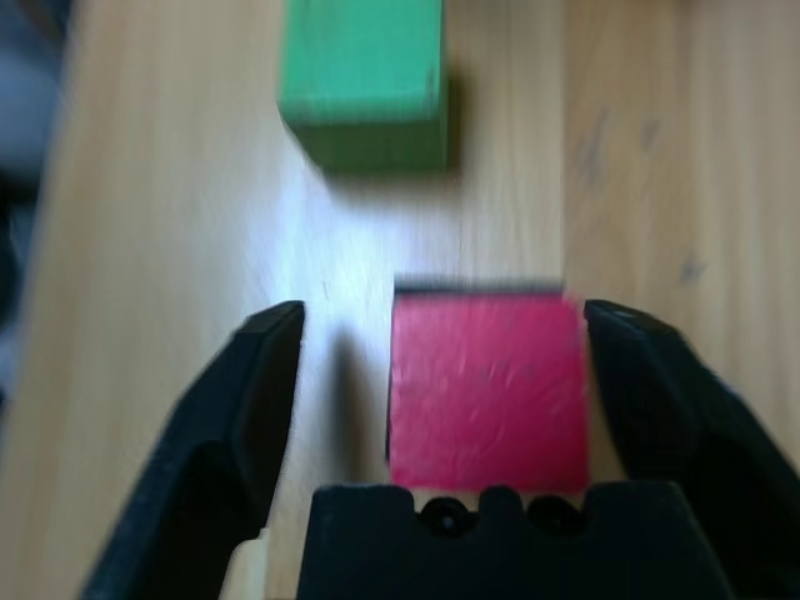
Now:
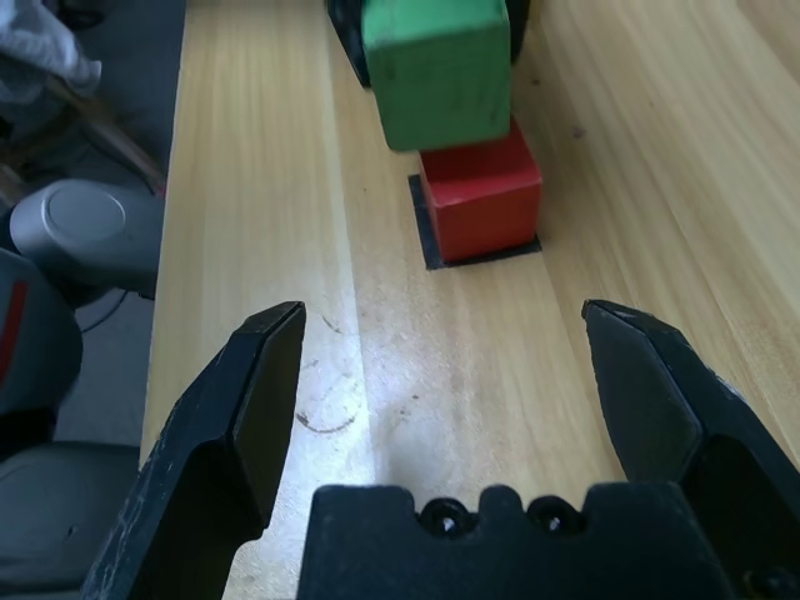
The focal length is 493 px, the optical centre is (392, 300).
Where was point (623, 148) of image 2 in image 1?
[745, 310]
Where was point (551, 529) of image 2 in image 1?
on the gripper
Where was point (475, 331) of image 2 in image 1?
hidden
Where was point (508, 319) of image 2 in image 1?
hidden
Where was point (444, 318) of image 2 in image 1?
hidden
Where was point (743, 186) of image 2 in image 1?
out of view
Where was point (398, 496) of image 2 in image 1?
on the gripper
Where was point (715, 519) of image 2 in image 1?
on the gripper
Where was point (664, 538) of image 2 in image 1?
on the gripper
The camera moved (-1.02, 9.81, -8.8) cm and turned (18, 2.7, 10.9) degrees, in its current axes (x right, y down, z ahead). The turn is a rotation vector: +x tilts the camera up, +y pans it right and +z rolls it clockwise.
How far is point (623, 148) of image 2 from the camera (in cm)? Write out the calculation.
Match in image 1: (745, 310)
Lens distortion: small
With the camera's turn undone = (745, 310) rotated by (-18, -2.7, -10.9) degrees = (733, 400)
Shift in y = 400 - 148 = 252 px
Pixels from centre = 400 - 300 = 100 px
Depth = (focal length * move down - pixels from centre * move ahead) / shift = (493 * 9.81 - 100 * (-8.8)) / 252 = (4836.33 - (-880)) / 252 = 5716.33 / 252 = 22.7 cm
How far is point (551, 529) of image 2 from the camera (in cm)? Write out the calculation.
Match in image 1: it moves with the camera, so can't triangulate
Depth ≈ 6.0 cm
